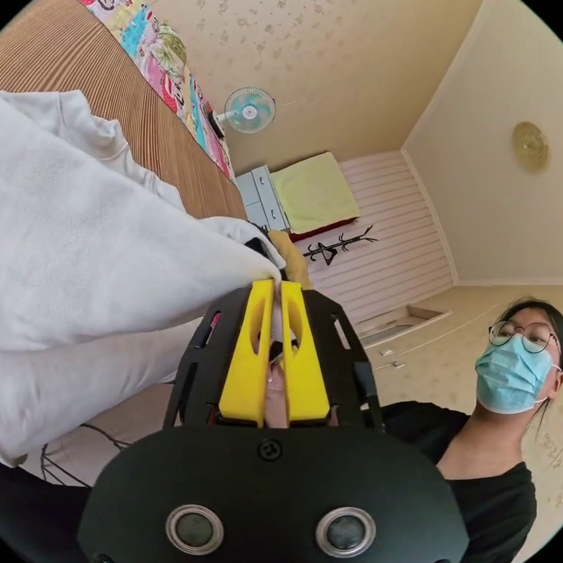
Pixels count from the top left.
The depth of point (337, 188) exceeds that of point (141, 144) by 1.9 metres.
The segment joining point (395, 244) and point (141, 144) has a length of 3.0 metres.
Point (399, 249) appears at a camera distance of 2.7 metres.
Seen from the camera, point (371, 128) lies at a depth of 2.1 metres.
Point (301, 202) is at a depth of 2.4 metres.
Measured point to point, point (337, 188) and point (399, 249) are 1.3 metres apart.
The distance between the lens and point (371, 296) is 2.8 metres.
